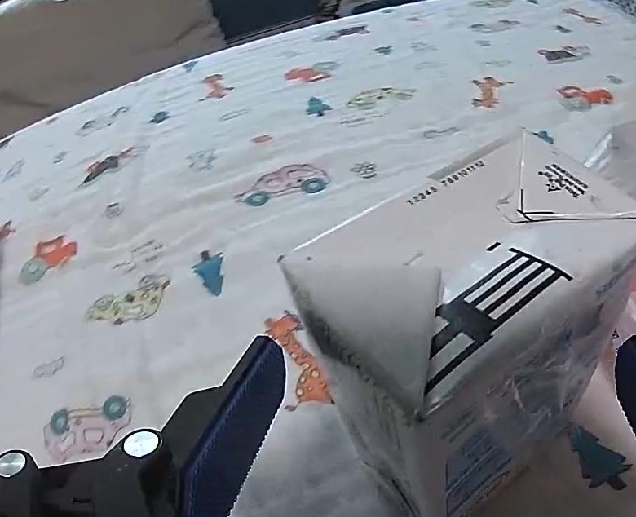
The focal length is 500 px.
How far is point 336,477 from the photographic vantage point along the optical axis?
16.4 centimetres

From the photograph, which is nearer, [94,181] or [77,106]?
[94,181]

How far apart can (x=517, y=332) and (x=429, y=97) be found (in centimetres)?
28.7

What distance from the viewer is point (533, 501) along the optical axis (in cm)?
14.1

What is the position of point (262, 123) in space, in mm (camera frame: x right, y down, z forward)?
(-41, -92, 343)

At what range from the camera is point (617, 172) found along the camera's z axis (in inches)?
5.90

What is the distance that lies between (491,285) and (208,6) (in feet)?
3.631

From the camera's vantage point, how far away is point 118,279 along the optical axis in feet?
0.846

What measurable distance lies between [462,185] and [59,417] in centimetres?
20.5

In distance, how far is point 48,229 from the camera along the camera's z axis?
0.302 metres

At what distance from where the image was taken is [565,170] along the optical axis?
9.9 cm

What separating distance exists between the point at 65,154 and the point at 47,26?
2.297ft

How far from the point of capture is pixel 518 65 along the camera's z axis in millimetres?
355

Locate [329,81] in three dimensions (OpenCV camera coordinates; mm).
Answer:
(6, -137, 376)

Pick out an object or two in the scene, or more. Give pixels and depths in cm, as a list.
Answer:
- white milk carton [447,347]: 7.8 cm
- printed cloth [284,111]: 34.9 cm

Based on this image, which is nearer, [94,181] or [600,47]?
[94,181]

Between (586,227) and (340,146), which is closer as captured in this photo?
(586,227)

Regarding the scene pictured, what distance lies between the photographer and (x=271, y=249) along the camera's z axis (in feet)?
0.824
